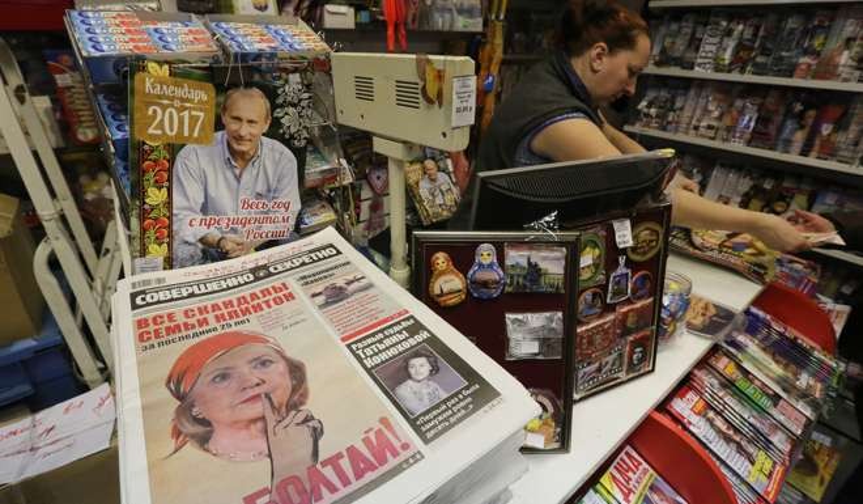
So how far is the black computer monitor @ (568, 189) from point (185, 138), in mm? Answer in a sentence.
My estimate is 622mm.

Could you estimate how far the black computer monitor is from the camera, in mm? Answer in a sentence.
That's 872mm.

Let me check the distance from point (226, 157) to point (446, 104). Report lengths in mm. Tell me briefly.
403mm

Under 400mm from the camera, point (226, 157)?
no

